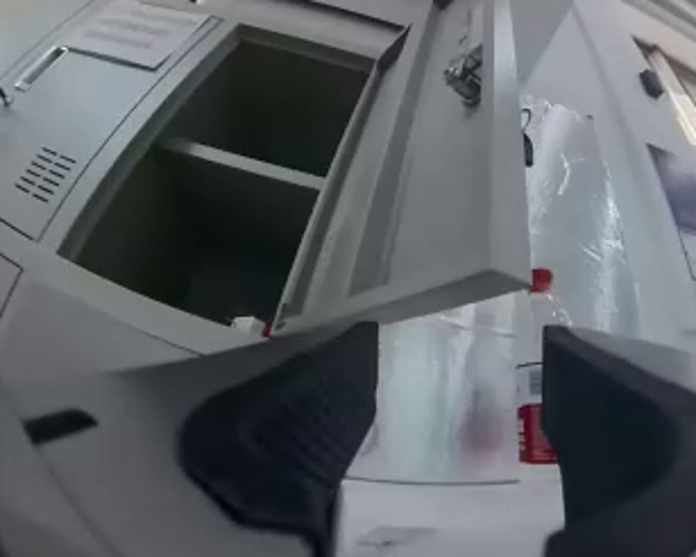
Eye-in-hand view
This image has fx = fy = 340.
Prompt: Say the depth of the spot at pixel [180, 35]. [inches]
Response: 17.9 inches

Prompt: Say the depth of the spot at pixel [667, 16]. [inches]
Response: 70.6 inches

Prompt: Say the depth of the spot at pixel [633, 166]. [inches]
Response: 39.8 inches

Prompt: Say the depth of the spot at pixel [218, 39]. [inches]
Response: 18.1 inches

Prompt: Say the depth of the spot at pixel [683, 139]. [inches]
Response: 44.6 inches

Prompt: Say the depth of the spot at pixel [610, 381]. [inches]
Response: 2.3 inches

